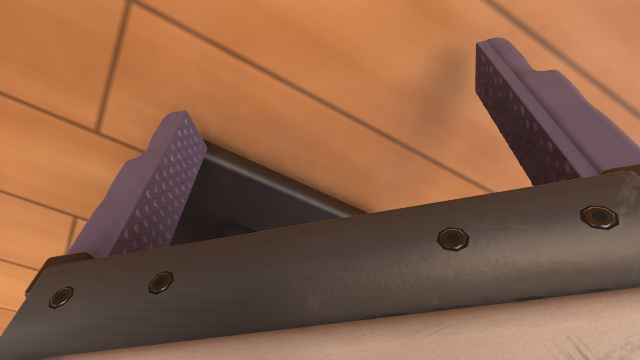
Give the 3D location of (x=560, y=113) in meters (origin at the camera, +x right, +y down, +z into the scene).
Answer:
(0.059, -0.016, 0.093)

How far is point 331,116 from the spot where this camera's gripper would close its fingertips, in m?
0.028

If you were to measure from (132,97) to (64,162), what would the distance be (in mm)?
61

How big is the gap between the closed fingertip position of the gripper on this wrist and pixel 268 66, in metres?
0.032

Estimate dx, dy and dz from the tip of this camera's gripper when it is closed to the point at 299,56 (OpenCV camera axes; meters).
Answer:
(-0.012, -0.020, 0.009)

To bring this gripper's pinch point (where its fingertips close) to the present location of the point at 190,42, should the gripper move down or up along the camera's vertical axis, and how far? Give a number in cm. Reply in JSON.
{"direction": "up", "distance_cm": 2.5}

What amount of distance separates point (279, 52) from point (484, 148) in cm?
10.9

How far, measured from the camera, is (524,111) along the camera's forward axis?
10.1 cm

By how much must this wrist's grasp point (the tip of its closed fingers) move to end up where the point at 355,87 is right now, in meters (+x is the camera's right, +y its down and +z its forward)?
(0.013, -0.009, 0.018)

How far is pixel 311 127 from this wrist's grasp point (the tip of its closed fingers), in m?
0.033

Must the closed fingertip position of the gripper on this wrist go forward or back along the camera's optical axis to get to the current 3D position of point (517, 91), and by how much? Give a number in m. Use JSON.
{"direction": "back", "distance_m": 0.044}

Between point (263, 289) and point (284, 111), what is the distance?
0.410 feet

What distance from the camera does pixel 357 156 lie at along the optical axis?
192mm

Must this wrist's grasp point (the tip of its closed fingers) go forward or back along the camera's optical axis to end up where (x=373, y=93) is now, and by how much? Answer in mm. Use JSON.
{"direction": "forward", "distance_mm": 20}

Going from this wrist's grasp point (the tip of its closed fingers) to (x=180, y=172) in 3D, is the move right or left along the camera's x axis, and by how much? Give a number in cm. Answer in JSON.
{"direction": "left", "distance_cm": 5.4}

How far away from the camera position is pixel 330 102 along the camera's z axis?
17.2cm

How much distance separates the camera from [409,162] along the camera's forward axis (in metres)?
0.194

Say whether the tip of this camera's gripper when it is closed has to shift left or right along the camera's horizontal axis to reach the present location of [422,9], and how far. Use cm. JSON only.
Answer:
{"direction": "right", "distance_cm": 3.6}

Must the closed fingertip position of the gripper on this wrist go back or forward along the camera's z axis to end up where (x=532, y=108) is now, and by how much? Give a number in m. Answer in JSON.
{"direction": "back", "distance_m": 0.051}

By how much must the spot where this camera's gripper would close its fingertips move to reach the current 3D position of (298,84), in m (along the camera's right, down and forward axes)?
(-0.012, -0.011, 0.017)
